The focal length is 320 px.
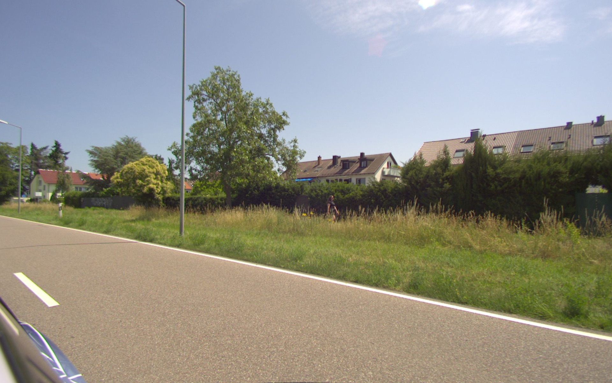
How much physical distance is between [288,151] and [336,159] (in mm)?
36370

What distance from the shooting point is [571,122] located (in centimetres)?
3756

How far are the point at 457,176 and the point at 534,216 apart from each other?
3530mm

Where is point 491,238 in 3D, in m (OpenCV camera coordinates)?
(4.60, 1.13, 7.69)

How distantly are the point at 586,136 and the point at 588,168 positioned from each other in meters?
30.2

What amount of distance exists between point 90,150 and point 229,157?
41266 mm

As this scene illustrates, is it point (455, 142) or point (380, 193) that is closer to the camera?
point (380, 193)

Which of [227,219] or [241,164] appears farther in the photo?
[241,164]

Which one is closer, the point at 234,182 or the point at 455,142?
the point at 234,182

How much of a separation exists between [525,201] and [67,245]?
17359 mm

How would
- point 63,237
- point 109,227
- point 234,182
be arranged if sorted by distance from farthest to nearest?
point 234,182 > point 109,227 > point 63,237

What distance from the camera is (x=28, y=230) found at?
15461 mm

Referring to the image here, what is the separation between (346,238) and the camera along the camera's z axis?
33.8ft

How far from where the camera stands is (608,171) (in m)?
12.0

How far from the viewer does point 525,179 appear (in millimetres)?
13514

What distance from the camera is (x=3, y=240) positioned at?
11.6 m

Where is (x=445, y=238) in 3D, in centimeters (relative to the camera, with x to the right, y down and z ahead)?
(399, 129, 879)

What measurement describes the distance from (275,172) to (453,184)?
534 inches

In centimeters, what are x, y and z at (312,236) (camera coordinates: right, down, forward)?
(39, 159, 1136)

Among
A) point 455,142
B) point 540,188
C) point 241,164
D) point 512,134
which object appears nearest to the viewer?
point 540,188

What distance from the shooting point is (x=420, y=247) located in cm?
853

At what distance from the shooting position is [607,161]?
11.9m

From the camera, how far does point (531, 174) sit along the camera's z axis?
1339cm
